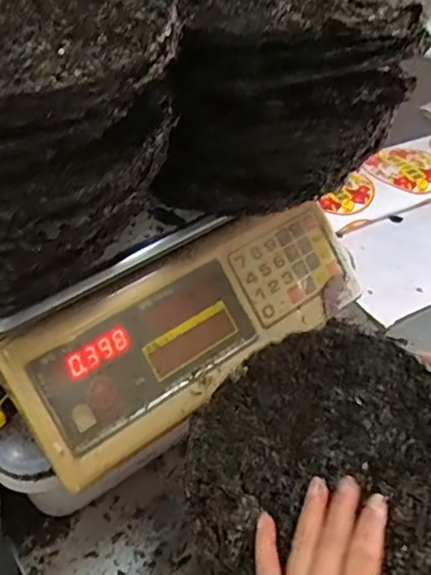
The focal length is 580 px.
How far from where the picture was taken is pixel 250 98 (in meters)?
0.394

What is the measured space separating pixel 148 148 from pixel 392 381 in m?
0.232

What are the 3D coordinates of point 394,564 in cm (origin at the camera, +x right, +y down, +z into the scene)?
(10.4, 16.0, 34.1)

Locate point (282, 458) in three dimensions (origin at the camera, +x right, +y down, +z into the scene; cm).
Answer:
(4.7, 11.9, 40.8)

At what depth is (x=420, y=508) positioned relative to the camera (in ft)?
1.161

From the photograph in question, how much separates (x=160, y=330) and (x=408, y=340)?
1.346 feet

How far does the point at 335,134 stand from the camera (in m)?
0.415

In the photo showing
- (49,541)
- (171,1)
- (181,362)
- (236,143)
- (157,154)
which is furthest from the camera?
(49,541)

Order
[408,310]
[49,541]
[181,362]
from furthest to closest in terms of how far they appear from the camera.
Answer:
[408,310] → [49,541] → [181,362]

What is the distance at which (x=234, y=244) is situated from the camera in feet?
1.682

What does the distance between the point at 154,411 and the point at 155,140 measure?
0.215 meters

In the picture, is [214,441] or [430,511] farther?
[214,441]

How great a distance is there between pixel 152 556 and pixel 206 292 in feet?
0.909

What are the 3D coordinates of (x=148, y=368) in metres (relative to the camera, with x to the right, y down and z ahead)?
(-0.053, 0.065, 0.468)

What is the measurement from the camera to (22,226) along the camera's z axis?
341 mm

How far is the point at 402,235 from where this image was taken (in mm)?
861

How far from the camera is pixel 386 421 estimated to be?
1.297 ft

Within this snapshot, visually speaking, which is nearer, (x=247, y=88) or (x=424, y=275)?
(x=247, y=88)

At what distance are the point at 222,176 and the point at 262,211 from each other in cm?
4.9

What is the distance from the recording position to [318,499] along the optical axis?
0.368 m

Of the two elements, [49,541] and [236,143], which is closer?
[236,143]

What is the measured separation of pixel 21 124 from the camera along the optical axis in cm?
29.0

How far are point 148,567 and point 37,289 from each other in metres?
0.321
